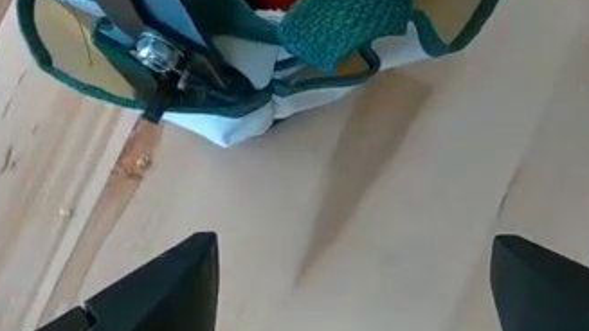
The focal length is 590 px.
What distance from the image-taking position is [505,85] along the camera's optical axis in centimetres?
28.4

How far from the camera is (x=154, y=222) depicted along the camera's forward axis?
11.28 inches

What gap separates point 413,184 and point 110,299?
22.2cm

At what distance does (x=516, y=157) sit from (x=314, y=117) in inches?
3.92

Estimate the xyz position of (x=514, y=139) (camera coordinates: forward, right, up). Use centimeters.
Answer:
(28.2, 10.7, 1.3)

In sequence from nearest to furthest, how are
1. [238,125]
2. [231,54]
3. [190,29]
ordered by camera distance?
1. [190,29]
2. [231,54]
3. [238,125]

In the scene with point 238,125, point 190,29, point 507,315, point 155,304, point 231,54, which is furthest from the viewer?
point 238,125

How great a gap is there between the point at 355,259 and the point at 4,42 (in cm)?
21.0

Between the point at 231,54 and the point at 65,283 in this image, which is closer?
the point at 231,54

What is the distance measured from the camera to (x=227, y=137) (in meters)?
0.233

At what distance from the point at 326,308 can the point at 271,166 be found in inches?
2.89

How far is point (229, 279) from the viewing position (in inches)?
11.12

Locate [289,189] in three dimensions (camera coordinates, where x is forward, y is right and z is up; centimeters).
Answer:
(28.5, -0.3, -1.2)

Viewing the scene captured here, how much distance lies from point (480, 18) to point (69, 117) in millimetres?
203

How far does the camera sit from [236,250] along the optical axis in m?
0.284

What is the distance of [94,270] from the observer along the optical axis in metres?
0.286

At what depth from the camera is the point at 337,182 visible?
0.284 meters

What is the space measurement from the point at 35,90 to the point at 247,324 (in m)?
0.159

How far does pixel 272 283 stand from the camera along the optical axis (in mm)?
281

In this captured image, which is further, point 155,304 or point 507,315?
point 507,315

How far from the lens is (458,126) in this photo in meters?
0.283

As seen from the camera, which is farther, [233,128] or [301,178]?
[301,178]

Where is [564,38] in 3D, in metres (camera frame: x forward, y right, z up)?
(0.285, 0.133, 0.062)
